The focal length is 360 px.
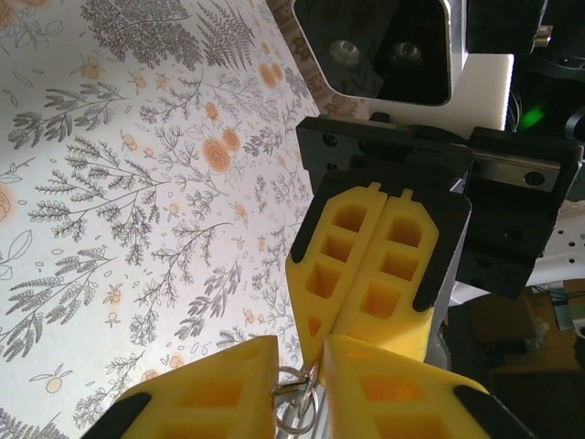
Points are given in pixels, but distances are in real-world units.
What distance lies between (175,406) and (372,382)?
3.8 cm

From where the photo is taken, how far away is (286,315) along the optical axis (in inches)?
16.71

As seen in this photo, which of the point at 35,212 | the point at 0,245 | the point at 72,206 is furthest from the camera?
the point at 72,206

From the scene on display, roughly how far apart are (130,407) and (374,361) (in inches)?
1.84

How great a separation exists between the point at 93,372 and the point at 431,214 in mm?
235

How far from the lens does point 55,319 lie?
22.1 centimetres

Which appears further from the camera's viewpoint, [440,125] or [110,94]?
[110,94]

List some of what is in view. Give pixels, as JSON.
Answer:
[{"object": "key ring", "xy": [297, 412]}]

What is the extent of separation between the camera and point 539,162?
11.8 cm

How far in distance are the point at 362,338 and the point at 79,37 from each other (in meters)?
0.327

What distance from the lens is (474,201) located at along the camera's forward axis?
0.137 metres

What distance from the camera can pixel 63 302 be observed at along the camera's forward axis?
227 millimetres

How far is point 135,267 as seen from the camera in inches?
10.90

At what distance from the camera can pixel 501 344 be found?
4927 mm

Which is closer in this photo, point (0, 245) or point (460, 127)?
point (460, 127)

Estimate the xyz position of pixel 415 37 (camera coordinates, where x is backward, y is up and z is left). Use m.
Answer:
(-0.090, 0.046, -0.031)

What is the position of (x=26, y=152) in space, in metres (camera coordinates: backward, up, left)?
(-0.232, 0.045, 0.178)

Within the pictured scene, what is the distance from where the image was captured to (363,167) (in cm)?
13.0
